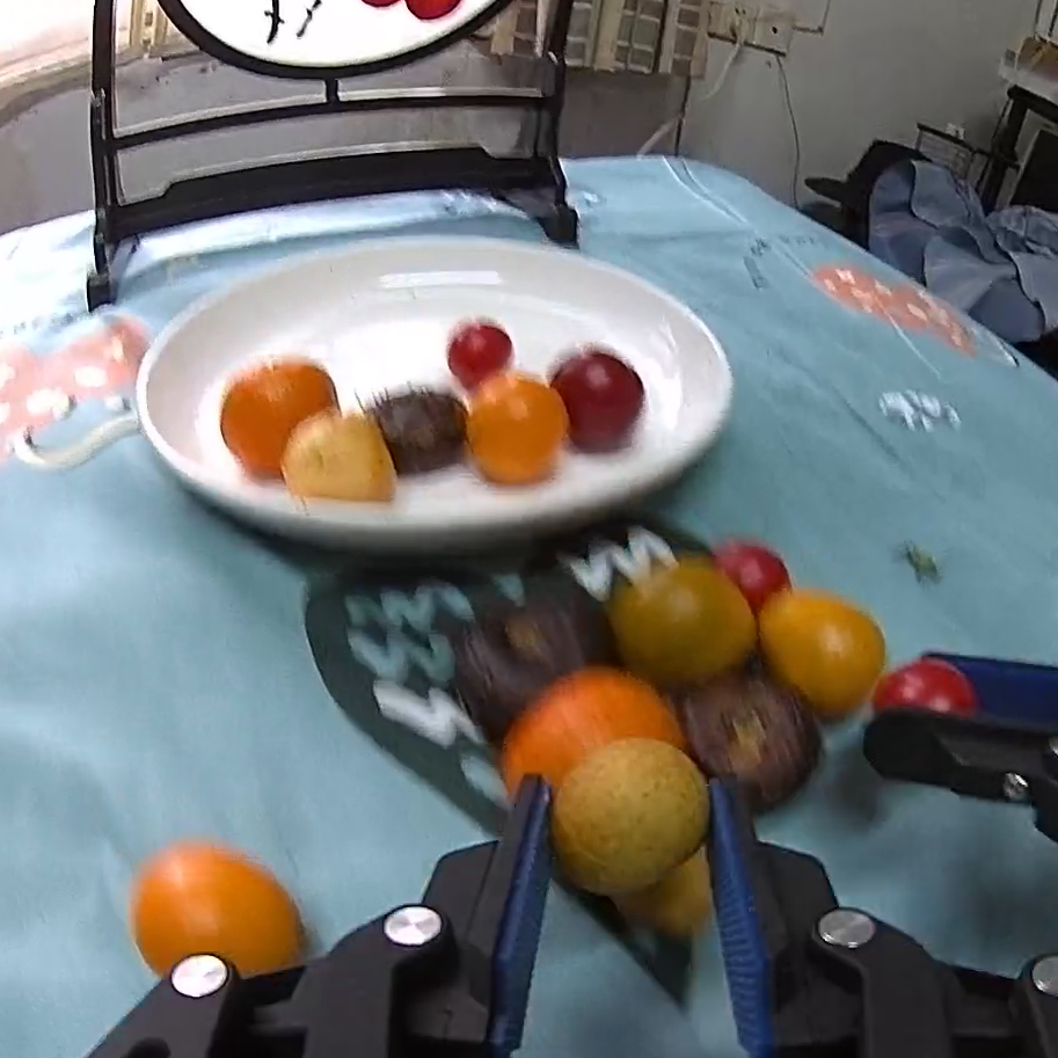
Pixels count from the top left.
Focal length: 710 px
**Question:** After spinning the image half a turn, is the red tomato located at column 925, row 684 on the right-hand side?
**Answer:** no

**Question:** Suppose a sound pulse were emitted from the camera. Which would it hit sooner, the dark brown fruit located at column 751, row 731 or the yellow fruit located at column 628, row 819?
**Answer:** the yellow fruit

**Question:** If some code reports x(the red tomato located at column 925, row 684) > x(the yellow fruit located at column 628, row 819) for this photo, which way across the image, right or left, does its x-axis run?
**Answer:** right

